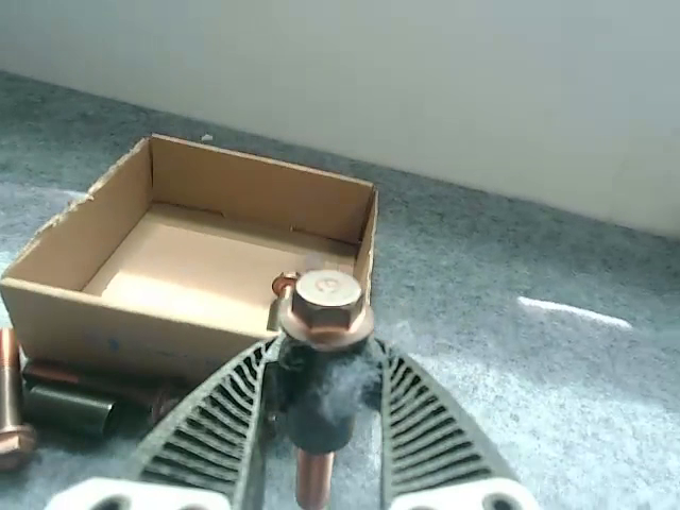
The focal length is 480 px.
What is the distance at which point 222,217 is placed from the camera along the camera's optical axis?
341 millimetres

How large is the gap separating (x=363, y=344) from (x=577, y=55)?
14.56 inches

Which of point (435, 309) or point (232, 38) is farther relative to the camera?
point (232, 38)

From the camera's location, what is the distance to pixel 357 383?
10.6 cm

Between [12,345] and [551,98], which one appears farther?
[551,98]

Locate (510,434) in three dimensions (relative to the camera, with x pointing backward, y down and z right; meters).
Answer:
(-0.249, 0.092, 0.082)

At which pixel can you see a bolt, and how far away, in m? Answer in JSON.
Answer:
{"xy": [327, 303], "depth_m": 0.097}

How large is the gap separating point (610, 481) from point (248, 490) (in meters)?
0.227

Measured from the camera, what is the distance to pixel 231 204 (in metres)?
0.338

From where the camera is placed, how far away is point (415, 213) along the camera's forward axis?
15.95 inches

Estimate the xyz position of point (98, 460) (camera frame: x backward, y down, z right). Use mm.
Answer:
(-198, 84, -104)

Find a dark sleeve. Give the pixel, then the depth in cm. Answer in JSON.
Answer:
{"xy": [323, 398], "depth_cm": 10.5}

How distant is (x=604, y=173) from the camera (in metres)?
0.435

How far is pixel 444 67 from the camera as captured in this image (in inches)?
15.74

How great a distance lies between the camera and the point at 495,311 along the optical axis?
1.061ft

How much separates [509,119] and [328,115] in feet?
0.525

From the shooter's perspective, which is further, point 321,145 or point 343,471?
point 321,145

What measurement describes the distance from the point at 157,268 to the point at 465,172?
29.1cm

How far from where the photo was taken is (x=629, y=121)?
0.404m
